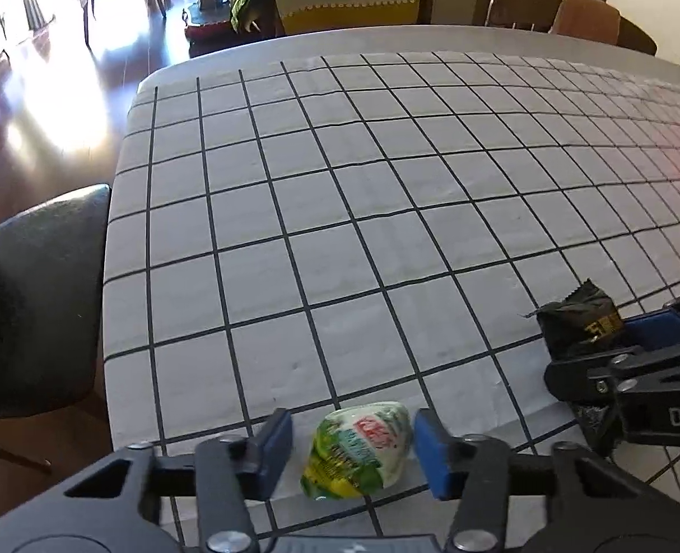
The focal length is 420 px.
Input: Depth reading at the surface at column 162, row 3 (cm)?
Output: 261.9
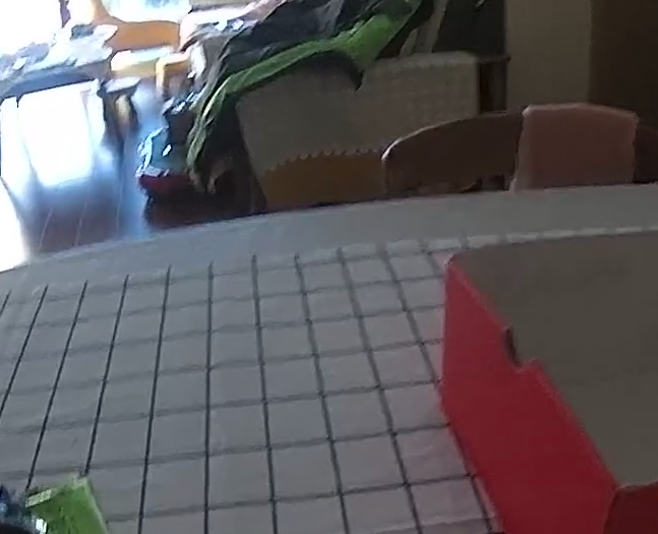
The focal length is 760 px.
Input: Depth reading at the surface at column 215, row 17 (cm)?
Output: 426.3
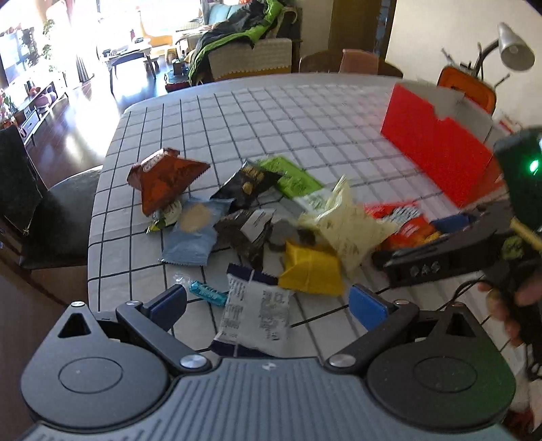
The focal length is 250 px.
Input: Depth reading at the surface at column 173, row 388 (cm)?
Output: 4.7
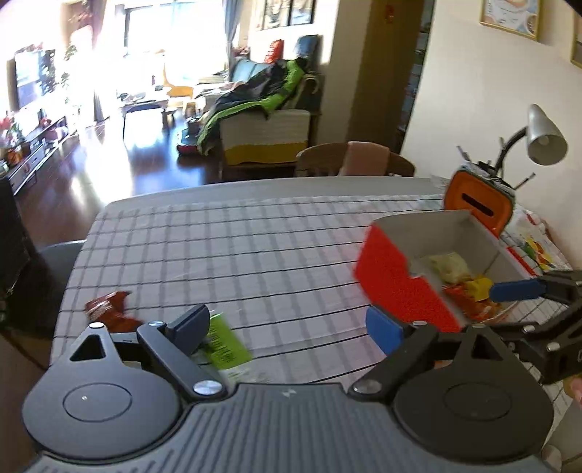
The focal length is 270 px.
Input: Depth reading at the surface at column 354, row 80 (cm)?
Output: 197.6
